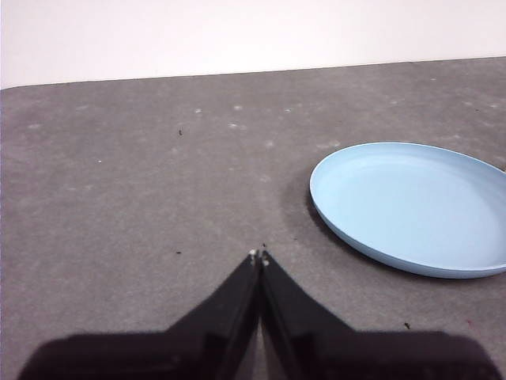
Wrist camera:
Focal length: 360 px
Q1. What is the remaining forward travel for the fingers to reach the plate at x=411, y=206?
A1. about 209 mm

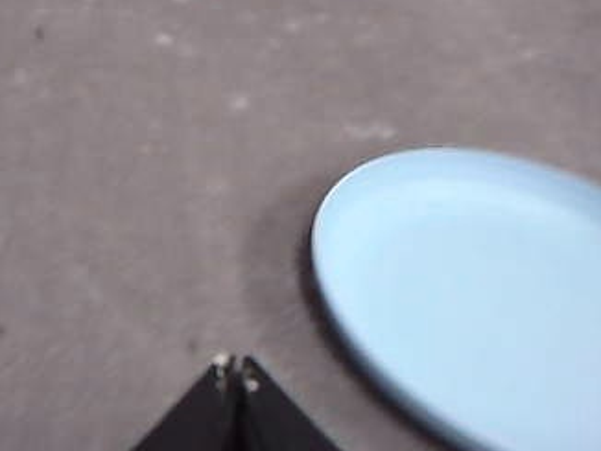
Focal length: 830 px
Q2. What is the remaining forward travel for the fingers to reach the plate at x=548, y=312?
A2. about 228 mm

